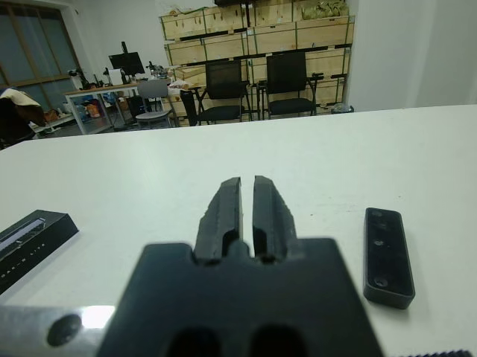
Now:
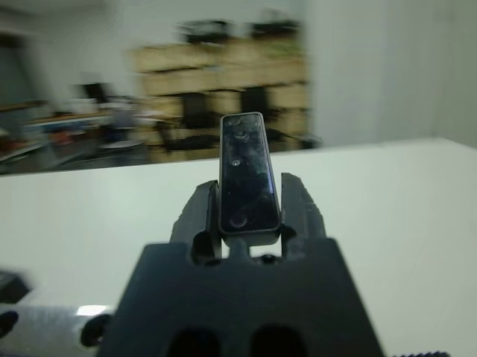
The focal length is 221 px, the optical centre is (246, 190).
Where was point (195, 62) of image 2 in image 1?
[223, 26]
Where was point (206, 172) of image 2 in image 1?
[240, 132]
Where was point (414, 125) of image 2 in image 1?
[462, 95]
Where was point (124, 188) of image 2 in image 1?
[160, 146]
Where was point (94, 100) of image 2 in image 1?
[122, 70]
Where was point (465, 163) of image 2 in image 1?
out of view
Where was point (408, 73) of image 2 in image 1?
[459, 35]
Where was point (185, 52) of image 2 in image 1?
[211, 15]
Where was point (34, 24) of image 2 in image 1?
out of view
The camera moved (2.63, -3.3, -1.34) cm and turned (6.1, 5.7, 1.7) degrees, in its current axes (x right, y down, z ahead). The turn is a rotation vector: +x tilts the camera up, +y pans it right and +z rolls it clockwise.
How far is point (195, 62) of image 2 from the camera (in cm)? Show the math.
In image 1: (223, 26)
Lens distortion: small
Corrected for the turn = (223, 26) rotated by (-6.1, -5.7, -1.7) degrees = (199, 59)
Disparity in x = 199 - 195 = 4 px, too small to triangulate
Depth by eye ≈ 240.1 cm
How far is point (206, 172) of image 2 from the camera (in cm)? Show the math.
In image 1: (240, 132)
Lens distortion: small
Corrected for the turn = (240, 132) rotated by (-6.1, -5.7, -1.7) degrees = (217, 157)
Disparity in y = 157 - 172 = -15 px
Pixels from centre = 157 - 190 = -33 px
Depth = (focal length × move down - pixels from centre × move ahead) / disparity = (221 × (-3.3) - (-33) × (-1.34)) / (-15) = (-729.3 - 44.22) / (-15) = -773.52 / (-15) = 51.6 cm
